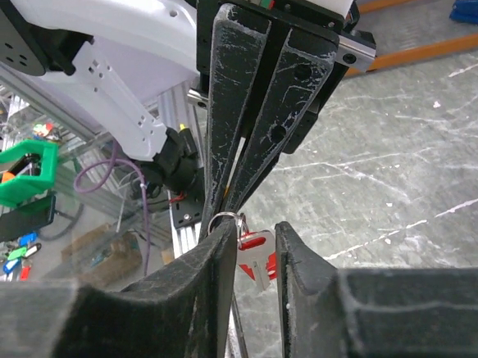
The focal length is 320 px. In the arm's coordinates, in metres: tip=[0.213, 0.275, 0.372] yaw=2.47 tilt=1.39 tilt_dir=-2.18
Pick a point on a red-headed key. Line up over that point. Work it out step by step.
Red-headed key: at (255, 251)
Going straight down, the gripper lands at: (350, 315)
Gap right in the picture ≈ -0.015 m
Gap up in the picture ≈ -0.004 m
Picture right, in the arm's axes = (cos(yaw), sin(yaw)) = (cos(2.47), sin(2.47)) = (-0.783, 0.622)
Picture up, in the arm's axes = (-sin(yaw), cos(yaw)) = (-0.622, -0.783)
Move = gap right × picture right + gap up × picture up = -0.015 × (-0.783, 0.622) + (-0.004) × (-0.622, -0.783) = (0.014, -0.006) m
Target = tip + move = (0.213, 0.275) + (0.014, -0.006) = (0.227, 0.269) m
Distance to move = √(0.014² + (-0.006)²) = 0.015 m
Lined up before the move (within 0.02 m)? 0.015 < 0.02, so yes
